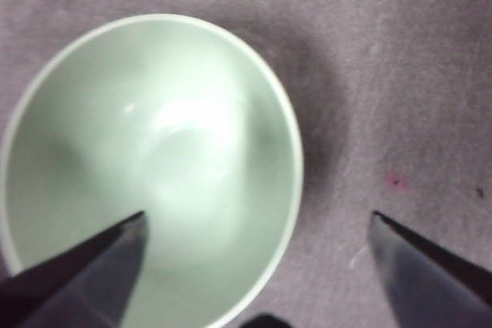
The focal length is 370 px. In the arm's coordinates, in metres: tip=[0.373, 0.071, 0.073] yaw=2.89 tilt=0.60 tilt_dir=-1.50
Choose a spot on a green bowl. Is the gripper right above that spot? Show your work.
Green bowl: at (158, 115)
Spot straight below the gripper: (268, 220)
Offset right in the image ≈ -0.068 m
Offset up in the image ≈ 0.057 m
Image right, in the arm's axes = (cos(yaw), sin(yaw)) = (cos(2.89), sin(2.89)) = (-0.969, 0.249)
Image up, in the arm's axes = (-sin(yaw), cos(yaw)) = (-0.249, -0.969)
Move = offset right × image right + offset up × image up = -0.068 × (-0.969, 0.249) + 0.057 × (-0.249, -0.969) = (0.052, -0.072) m
Goal = tip + move = (0.373, 0.071) + (0.052, -0.072) = (0.425, -0.001) m
Length of the move = √(0.052² + (-0.072)²) = 0.089 m
Lined up (within 0.02 m)? 0.089 ≥ 0.02, so no
